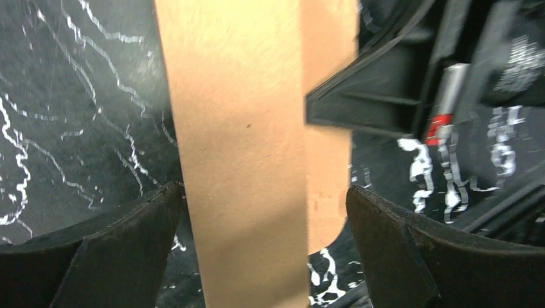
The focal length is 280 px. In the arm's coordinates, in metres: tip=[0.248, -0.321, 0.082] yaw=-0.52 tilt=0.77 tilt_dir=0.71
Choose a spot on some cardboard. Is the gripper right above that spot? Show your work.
Cardboard: at (231, 40)
Where the gripper would land: (263, 189)
Gap right in the picture ≈ -0.022 m
Gap up in the picture ≈ 0.067 m
Picture right, in the arm's axes = (cos(yaw), sin(yaw)) = (cos(-0.52), sin(-0.52)) = (0.868, -0.497)
Picture up, in the arm's axes = (-sin(yaw), cos(yaw)) = (0.497, 0.868)
Move = gap right * picture right + gap up * picture up = -0.022 * (0.868, -0.497) + 0.067 * (0.497, 0.868) = (0.014, 0.069) m
Goal = tip + move = (0.248, -0.321) + (0.014, 0.069) = (0.262, -0.252) m
Distance to move = sqrt(0.014^2 + 0.069^2) = 0.070 m
Lined up (within 0.02 m)? 0.070 >= 0.02, so no
